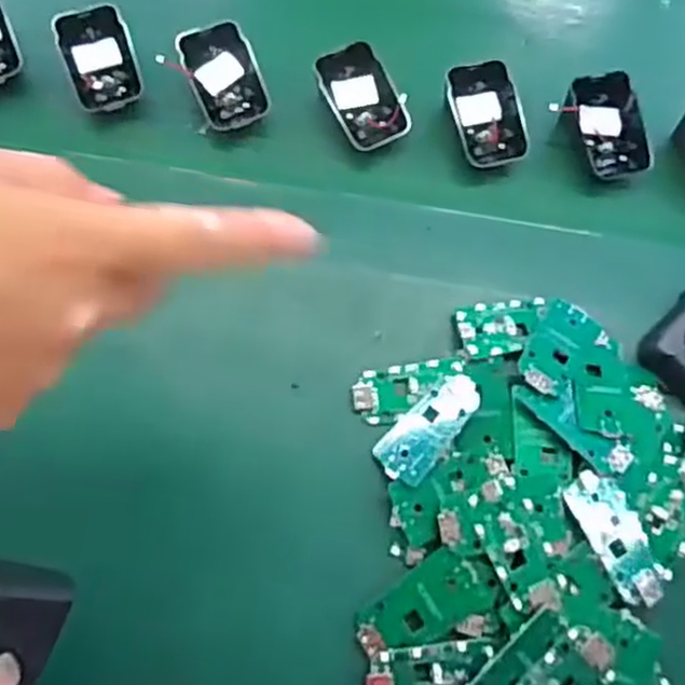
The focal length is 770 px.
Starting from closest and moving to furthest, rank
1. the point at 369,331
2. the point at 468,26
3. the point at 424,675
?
the point at 424,675 < the point at 369,331 < the point at 468,26

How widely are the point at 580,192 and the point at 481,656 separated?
282 mm

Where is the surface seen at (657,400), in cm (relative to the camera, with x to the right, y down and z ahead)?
(17.2, 2.8, 44.0)

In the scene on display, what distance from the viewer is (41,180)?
0.268m

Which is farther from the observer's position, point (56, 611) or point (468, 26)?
point (468, 26)

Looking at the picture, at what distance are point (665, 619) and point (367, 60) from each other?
1.154 ft

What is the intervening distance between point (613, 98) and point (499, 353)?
0.193 meters

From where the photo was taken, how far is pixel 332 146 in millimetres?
509

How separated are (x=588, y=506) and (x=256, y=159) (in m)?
0.290

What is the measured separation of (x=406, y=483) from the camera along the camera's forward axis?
1.379ft

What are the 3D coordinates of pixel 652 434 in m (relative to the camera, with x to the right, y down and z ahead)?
(0.167, 0.045, 0.437)

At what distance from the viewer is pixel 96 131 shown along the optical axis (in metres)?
0.503

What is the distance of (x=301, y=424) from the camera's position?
1.463ft

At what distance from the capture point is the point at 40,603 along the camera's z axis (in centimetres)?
33.8

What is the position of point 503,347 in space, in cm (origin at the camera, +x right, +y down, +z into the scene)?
(9.1, -0.1, 44.7)

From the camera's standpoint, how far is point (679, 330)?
0.443 meters

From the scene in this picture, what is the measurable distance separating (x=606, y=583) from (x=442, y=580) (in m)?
0.081

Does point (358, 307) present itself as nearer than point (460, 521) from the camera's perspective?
No

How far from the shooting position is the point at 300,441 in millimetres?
446

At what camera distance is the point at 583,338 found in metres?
0.451

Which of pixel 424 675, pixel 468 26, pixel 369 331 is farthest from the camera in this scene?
pixel 468 26

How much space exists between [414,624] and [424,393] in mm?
112

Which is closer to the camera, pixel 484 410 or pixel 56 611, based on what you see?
pixel 56 611
